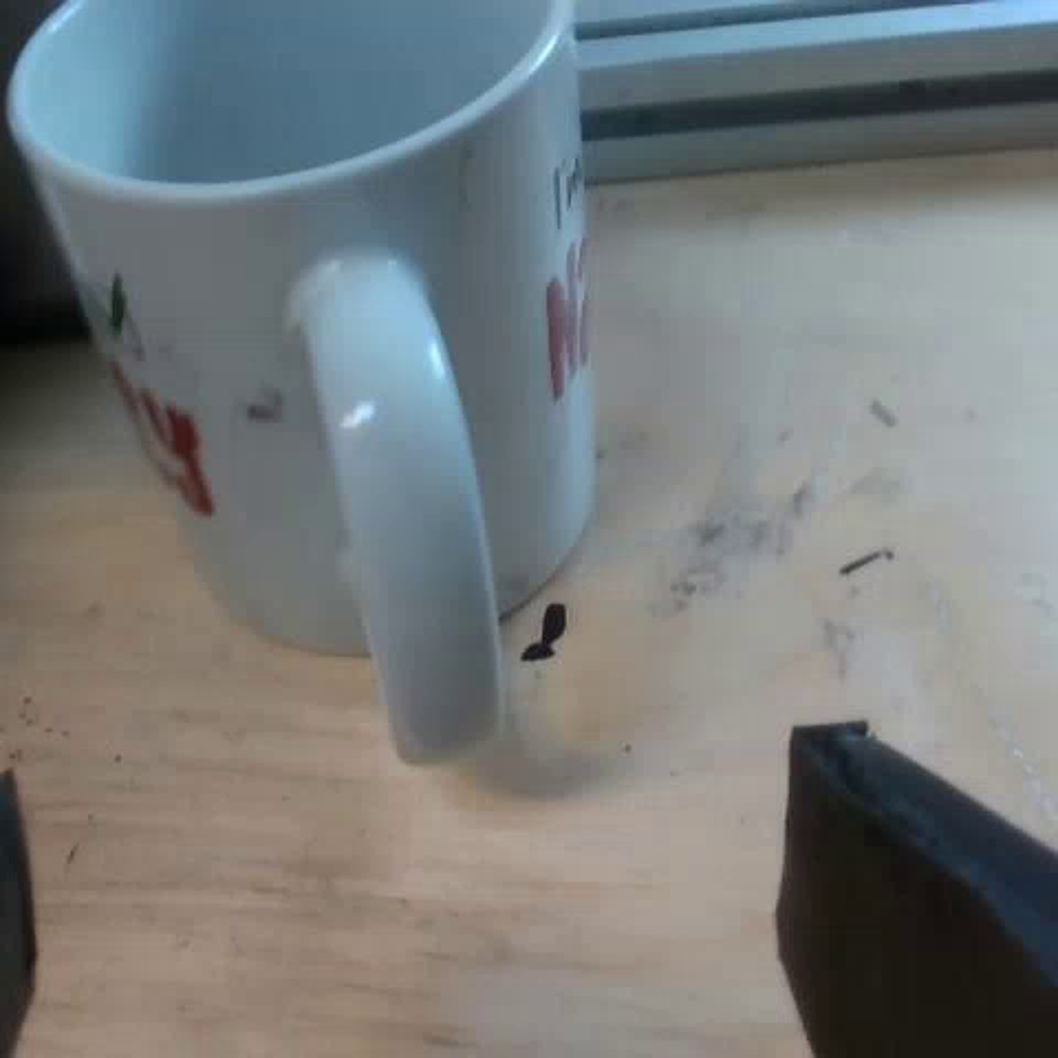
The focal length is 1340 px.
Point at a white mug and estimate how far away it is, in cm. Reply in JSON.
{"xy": [316, 210], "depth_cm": 16.9}
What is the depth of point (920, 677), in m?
0.216
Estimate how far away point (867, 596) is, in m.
0.229
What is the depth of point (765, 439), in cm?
25.7
